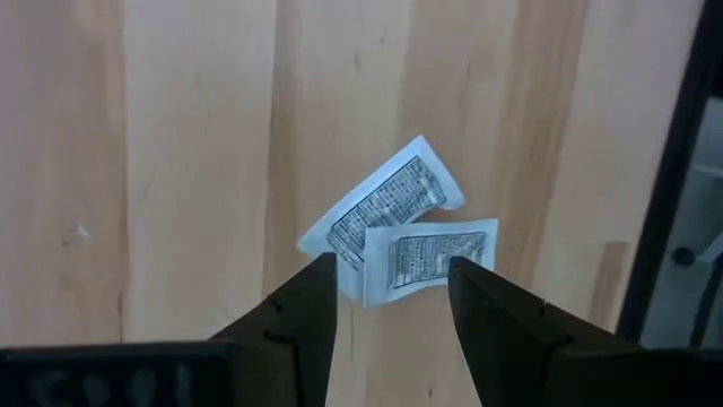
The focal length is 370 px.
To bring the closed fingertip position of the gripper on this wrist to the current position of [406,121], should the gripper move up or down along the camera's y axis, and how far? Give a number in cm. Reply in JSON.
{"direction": "up", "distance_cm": 5.2}

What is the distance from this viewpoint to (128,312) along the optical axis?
0.14 m

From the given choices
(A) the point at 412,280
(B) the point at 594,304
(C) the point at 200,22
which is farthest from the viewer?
(B) the point at 594,304

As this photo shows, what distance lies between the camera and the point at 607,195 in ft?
0.59

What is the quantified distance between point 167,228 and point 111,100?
4.7 centimetres

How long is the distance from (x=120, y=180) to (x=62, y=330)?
0.06 meters

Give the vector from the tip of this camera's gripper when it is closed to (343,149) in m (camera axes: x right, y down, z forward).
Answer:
(-0.018, -0.041, 0.029)

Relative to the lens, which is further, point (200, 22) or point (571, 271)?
point (571, 271)

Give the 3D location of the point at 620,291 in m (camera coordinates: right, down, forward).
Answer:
(0.139, 0.045, 0.196)

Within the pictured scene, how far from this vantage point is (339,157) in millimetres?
138

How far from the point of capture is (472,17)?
0.14 metres

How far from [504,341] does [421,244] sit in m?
0.08

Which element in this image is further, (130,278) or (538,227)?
(538,227)

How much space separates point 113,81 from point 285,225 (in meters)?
0.07

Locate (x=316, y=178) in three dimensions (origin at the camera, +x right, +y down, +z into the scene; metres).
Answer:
(-0.018, -0.011, 0.138)

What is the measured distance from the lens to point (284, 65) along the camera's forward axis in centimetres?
12.8

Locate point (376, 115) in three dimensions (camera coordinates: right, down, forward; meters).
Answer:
(0.005, -0.035, 0.139)

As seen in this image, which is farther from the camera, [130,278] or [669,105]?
[669,105]

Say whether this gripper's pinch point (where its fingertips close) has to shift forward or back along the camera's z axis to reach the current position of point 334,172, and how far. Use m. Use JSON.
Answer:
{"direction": "forward", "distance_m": 0.029}

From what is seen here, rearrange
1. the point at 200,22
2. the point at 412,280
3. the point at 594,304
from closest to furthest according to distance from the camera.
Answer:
the point at 200,22 → the point at 412,280 → the point at 594,304

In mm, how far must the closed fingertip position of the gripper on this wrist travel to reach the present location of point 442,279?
53

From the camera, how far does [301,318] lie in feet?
0.22

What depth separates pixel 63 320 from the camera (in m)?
0.13

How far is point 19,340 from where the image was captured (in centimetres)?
12.9

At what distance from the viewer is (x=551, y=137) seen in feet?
0.54

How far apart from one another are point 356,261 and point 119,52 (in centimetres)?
11.0

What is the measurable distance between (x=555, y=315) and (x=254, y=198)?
0.347ft
